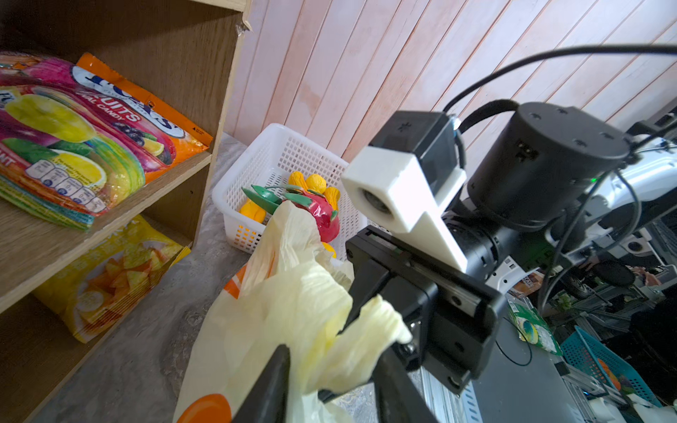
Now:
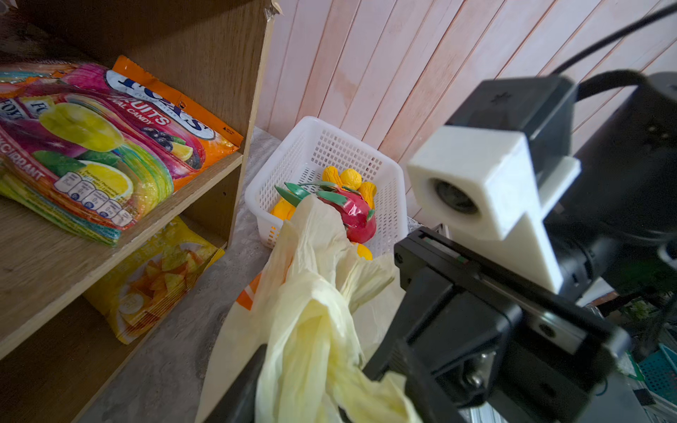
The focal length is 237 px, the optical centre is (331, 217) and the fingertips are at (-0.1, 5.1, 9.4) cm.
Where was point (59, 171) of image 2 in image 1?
[31, 158]
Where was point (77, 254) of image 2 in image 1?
[48, 238]
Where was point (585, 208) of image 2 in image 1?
[488, 205]
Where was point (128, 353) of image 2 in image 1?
[85, 352]
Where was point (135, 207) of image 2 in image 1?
[108, 195]
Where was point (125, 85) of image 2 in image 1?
[93, 81]
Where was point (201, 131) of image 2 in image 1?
[171, 130]
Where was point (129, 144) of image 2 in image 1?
[102, 137]
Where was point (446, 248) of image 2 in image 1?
[387, 242]
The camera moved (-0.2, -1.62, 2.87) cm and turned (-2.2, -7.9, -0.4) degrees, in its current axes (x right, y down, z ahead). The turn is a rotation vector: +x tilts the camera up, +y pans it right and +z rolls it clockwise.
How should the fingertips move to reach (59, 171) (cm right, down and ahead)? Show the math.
In image 1: (31, 158)
Lens distortion: small
With the camera's turn undone = (31, 158) rotated by (2.2, 7.9, 0.4) degrees = (102, 156)
Disparity in x = 102 − 59 = 43 px
Pixels from centre = 102 − 331 = -229 px
Depth = (focal length × move right − pixels from centre × move ahead) ÷ disparity = (237 × (-0.2) − (-229) × 2.87) ÷ 43 = (-47.4 − (-657.23)) ÷ 43 = 609.83 ÷ 43 = 14.2 cm
Right of the camera = (x − centre x) × depth ÷ focal length = (59 − 331) × 14.2 ÷ 237 = -16.3 cm
Down from the camera = (y − centre y) × depth ÷ focal length = (171 − 217) × 14.2 ÷ 237 = -2.8 cm
Offset = (right, down, depth) − fingertips = (-16.3, -2.8, 14.2) − (-0.1, 5.1, 9.4) = (-16.2, -7.9, 4.8) cm
Between the fingers? no
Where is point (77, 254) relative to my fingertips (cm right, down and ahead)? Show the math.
In image 1: (48, 238)
Lens distortion: small
With the camera's turn undone = (48, 238) rotated by (2.2, 7.9, 0.4) degrees = (117, 225)
Disparity in x = 117 − 77 = 40 px
Pixels from centre = 117 − 331 = -214 px
Depth = (focal length × move right − pixels from centre × move ahead) ÷ disparity = (237 × (-0.2) − (-214) × 2.87) ÷ 40 = (-47.4 − (-614.18)) ÷ 40 = 566.78 ÷ 40 = 14.2 cm
Right of the camera ≈ -15.2 cm
Down from the camera ≈ 2.0 cm
Offset = (right, down, depth) − fingertips = (-15.2, 2.0, 14.2) − (-0.1, 5.1, 9.4) = (-15.1, -3.1, 4.8) cm
Between the fingers? no
